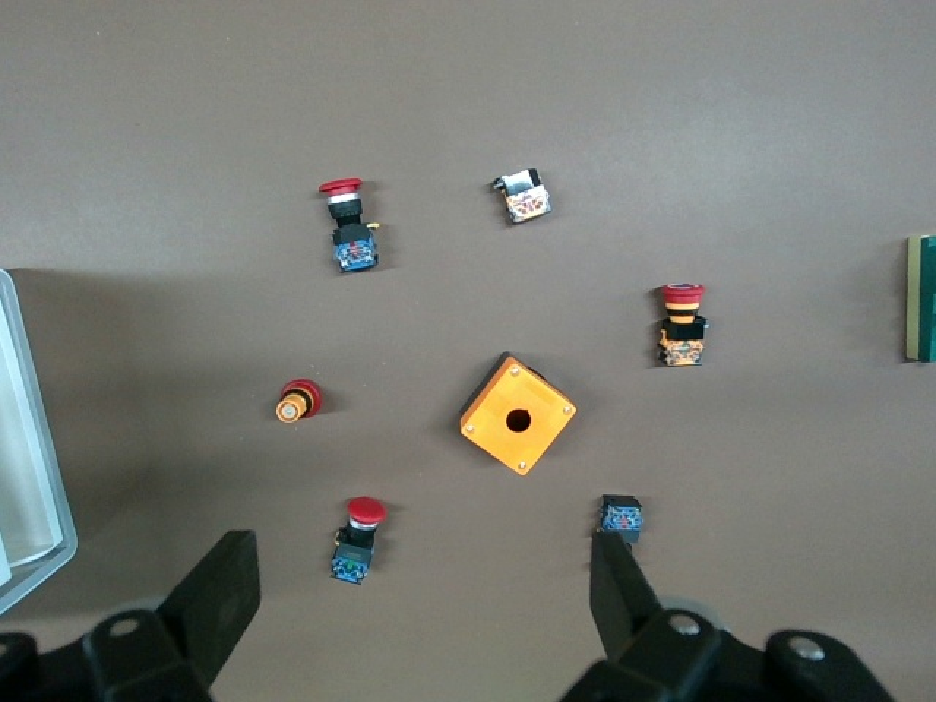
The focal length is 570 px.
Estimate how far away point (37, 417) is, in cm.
52.4
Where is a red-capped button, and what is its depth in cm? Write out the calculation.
Pixel: (366, 511)
Endpoints: (348, 510), (385, 510)
Size in pixels = 385 - 348 = 37 px
Actual size ≈ 3.5 cm
Distance = focal length · actual size / size in pixels = 570 · 3.5 / 37 = 53.9 cm
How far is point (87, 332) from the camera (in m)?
0.522
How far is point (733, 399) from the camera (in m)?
0.560
